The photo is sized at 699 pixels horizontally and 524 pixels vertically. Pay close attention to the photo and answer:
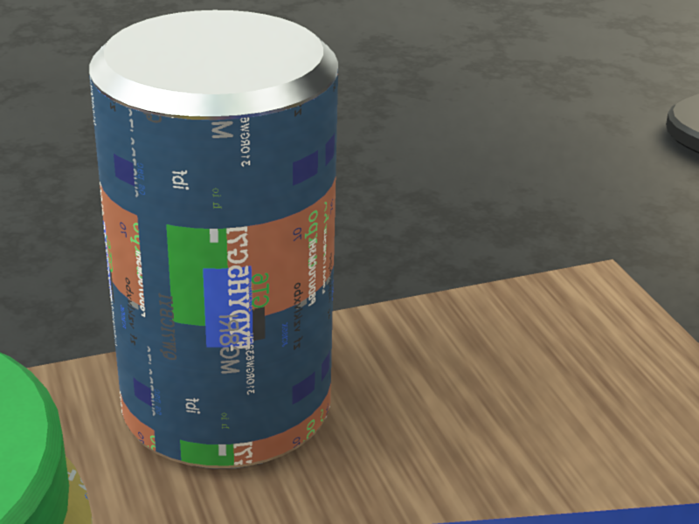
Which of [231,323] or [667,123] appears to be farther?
[667,123]

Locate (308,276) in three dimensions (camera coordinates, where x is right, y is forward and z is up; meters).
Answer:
(-0.011, 0.333, -0.004)

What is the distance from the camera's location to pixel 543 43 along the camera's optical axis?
2.158 ft

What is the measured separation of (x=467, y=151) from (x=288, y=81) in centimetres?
25.2

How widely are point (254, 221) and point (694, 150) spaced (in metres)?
0.302

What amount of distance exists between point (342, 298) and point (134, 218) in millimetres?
138

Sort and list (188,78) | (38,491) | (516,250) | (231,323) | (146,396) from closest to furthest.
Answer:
(38,491) → (188,78) → (231,323) → (146,396) → (516,250)

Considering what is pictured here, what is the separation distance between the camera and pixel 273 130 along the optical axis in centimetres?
30.0

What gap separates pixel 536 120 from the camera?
0.574 metres

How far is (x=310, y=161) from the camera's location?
314 millimetres

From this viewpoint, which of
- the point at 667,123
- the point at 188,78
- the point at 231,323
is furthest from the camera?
the point at 667,123

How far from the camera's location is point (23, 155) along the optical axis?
529 mm

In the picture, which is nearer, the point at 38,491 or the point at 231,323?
the point at 38,491

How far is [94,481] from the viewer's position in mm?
353

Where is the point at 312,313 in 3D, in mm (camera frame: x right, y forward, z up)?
(-11, 341, -15)

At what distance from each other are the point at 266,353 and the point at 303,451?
0.046m

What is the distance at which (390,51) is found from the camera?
0.641 meters

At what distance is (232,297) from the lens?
0.322 meters

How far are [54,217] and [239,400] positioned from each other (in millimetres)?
178

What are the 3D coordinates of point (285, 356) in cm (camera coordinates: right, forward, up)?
(-1.8, 34.0, -2.7)

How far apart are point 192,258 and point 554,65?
0.364 metres

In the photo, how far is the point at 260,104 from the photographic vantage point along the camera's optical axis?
29.6cm

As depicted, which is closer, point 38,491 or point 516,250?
point 38,491
